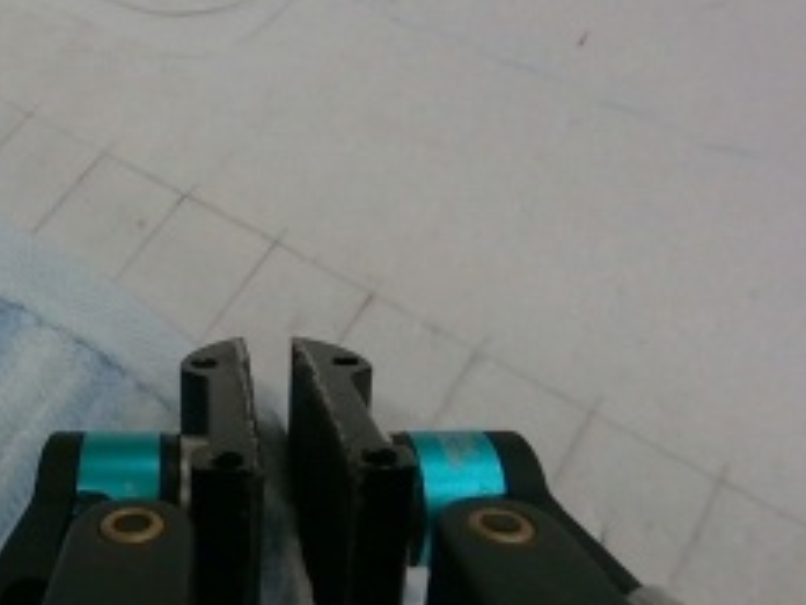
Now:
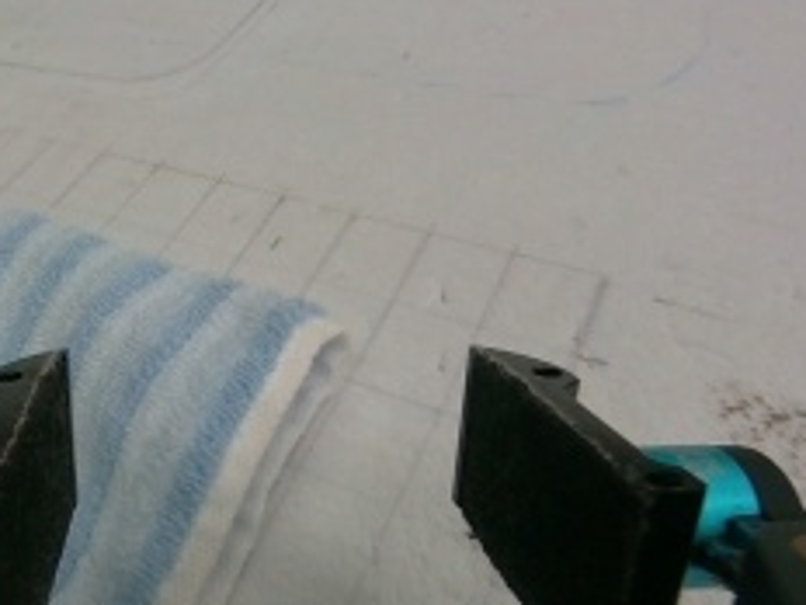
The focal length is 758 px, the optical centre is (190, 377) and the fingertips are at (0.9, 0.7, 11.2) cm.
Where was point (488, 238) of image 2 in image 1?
[682, 442]
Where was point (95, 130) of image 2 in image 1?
[96, 105]
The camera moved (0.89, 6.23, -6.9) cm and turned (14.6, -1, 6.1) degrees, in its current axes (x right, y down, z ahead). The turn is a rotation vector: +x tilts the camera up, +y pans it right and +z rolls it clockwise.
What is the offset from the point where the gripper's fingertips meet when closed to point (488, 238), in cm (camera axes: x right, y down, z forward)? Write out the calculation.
Match in image 1: (682, 442)
Lens distortion: small
Without the rotation = (682, 442) rotated by (-14.6, 1, -6.1) degrees = (740, 589)
Shift in y = 589 - 238 = 351 px
Pixels from centre = 589 - 377 = 212 px
Depth = (focal length * move down - pixels from centre * move ahead) / shift = (758 * 6.23 - 212 * (-6.9)) / 351 = (4722.34 - (-1462.8)) / 351 = 6185.14 / 351 = 17.6 cm
Right of the camera = (x - centre x) * depth / focal length = (488 - 190) * 17.6 / 758 = 6.9 cm
Down from the camera = (y - centre y) * depth / focal length = (238 - 377) * 17.6 / 758 = -3.2 cm
From the fingertips = (right, down, depth) - fingertips = (6.9, -3.2, 17.6) - (0.9, 0.7, 11.2) = (6.0, -3.9, 6.4) cm
If I closed now, would that point be between the fingertips? no
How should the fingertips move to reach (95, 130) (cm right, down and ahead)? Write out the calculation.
Match in image 1: (96, 105)
Lens distortion: small
Without the rotation = (96, 105) rotated by (-14.6, 1, -6.1) degrees = (97, 319)
Shift in y = 319 - 130 = 189 px
Pixels from centre = 319 - 377 = -58 px
Depth = (focal length * move down - pixels from centre * move ahead) / shift = (758 * 6.23 - (-58) * (-6.9)) / 189 = (4722.34 - 400.2) / 189 = 4322.14 / 189 = 22.9 cm
Right of the camera = (x - centre x) * depth / focal length = (95 - 190) * 22.9 / 758 = -2.9 cm
Down from the camera = (y - centre y) * depth / focal length = (130 - 377) * 22.9 / 758 = -7.5 cm
From the fingertips = (right, down, depth) - fingertips = (-2.9, -7.5, 22.9) - (0.9, 0.7, 11.2) = (-3.8, -8.2, 11.7) cm
If I closed now, would that point be between the fingertips? no
